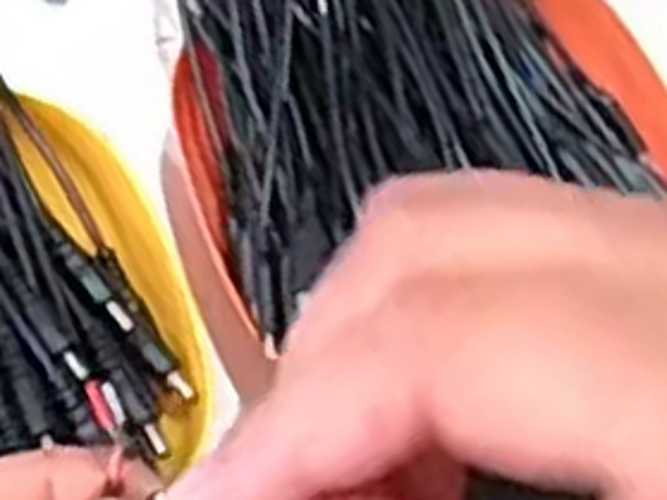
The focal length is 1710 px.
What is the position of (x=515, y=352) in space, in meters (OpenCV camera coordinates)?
(0.021, 0.012, 0.207)

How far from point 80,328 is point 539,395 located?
0.756ft

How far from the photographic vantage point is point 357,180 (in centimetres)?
43.4

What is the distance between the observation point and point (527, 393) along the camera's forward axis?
207mm

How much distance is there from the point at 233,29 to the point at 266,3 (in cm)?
1.2

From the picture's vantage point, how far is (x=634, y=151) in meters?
0.480

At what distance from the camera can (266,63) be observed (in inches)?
17.92

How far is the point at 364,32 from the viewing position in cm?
45.6

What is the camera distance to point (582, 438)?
0.207 meters

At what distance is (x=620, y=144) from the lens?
18.76 inches

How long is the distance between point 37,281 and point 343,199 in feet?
0.260

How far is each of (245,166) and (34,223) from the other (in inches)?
2.23

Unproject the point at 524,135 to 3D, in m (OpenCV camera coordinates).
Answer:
(0.049, -0.030, 0.449)

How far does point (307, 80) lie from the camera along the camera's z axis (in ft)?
1.481

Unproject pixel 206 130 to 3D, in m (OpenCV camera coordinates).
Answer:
(-0.034, -0.032, 0.456)

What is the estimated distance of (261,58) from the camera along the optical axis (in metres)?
0.455

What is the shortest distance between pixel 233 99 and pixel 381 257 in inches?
9.27
